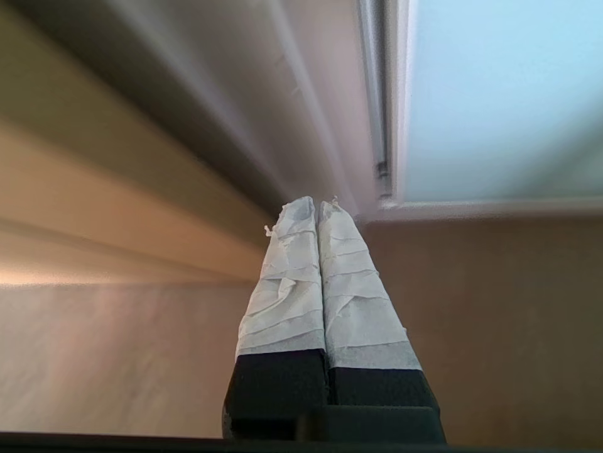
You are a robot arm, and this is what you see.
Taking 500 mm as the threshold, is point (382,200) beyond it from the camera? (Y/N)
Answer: Y
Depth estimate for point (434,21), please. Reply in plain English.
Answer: I'd say 315 mm.
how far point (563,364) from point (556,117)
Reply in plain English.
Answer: Around 485 mm, point to point.
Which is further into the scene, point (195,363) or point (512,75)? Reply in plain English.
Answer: My answer is point (195,363).
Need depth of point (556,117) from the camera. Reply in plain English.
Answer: That's 458 mm.
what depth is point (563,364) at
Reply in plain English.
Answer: 737 mm or so.
